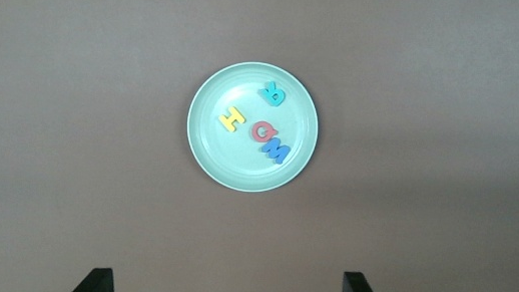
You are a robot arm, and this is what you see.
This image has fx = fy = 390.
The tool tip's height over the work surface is 18.2 inches.
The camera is 24.2 inches above the work surface.
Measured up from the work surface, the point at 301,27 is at 0.0 inches.
